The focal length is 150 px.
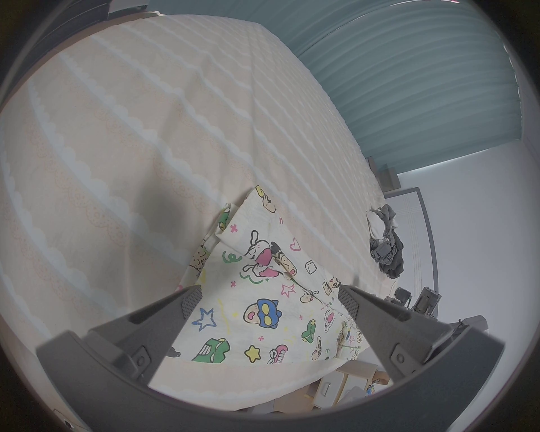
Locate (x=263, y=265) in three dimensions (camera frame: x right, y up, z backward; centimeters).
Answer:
(-0.7, -5.7, -16.5)

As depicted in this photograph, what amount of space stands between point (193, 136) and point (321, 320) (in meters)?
0.381

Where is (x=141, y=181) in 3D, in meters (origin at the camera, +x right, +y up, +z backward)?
(-0.127, 0.035, -0.113)

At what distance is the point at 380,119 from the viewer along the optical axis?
100.5cm

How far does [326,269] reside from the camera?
12.12 inches

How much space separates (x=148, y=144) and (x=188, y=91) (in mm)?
116

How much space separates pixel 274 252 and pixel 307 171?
0.223 meters

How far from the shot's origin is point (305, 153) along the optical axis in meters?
0.344

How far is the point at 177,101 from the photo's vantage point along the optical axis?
0.147m

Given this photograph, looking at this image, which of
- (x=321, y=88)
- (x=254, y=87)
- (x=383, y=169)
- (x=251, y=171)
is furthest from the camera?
(x=383, y=169)

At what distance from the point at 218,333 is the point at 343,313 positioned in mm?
304

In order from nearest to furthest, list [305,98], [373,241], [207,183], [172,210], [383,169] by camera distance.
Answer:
[172,210], [207,183], [305,98], [373,241], [383,169]

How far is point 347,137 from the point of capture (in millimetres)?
814

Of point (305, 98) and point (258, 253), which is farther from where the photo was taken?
point (305, 98)

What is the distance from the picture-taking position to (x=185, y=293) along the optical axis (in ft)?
0.242

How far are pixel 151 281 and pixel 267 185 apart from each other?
197 millimetres

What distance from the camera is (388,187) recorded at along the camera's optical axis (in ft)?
4.685

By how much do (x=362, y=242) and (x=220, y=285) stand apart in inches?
23.87

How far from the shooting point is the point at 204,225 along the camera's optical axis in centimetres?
15.2

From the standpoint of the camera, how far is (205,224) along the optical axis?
153mm

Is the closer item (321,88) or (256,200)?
(256,200)

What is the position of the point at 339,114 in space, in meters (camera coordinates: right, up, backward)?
(0.518, 0.761, -0.885)

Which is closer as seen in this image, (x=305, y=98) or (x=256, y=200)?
(x=256, y=200)
